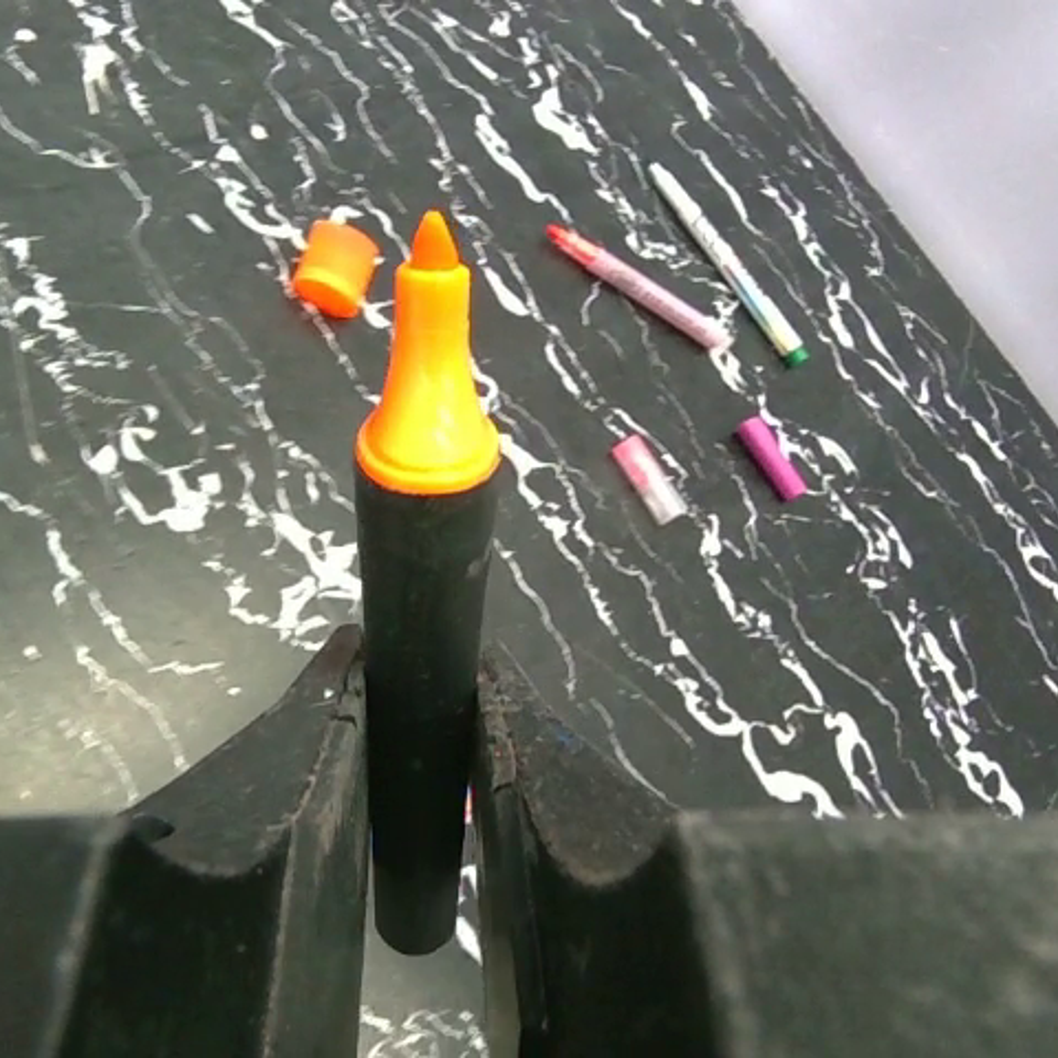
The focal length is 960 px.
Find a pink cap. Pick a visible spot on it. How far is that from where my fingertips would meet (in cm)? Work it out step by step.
Where the fingertips would meet: pixel (421, 652), depth ~ 14.9 cm
Pink cap: pixel (644, 474), depth ~ 40.2 cm
Ahead = object depth - fingertip depth = 40.2 - 14.9 = 25.3 cm
Right of the fingertips ~ 9.0 cm
Down from the fingertips ~ -4.4 cm
Total distance = sqrt(ahead**2 + right**2 + down**2) = sqrt(25.3**2 + 9.0**2 + (-4.4)**2) = 27.2 cm
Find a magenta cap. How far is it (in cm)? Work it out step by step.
Location: (768, 459)
Edge pixels: (746, 419), (796, 499)
Size in pixels = sqrt((796 - 746)**2 + (499 - 419)**2) = 94 px
Actual size ~ 4.4 cm
Distance = focal length * actual size / size in pixels = 960 * 4.4 / 94 = 44.9 cm
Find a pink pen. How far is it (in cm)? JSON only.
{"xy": [633, 285], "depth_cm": 44.6}
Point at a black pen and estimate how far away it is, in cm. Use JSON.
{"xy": [422, 640], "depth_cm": 11.2}
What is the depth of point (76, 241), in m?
0.326
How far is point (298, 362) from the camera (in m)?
0.349
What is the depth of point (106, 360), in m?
0.314
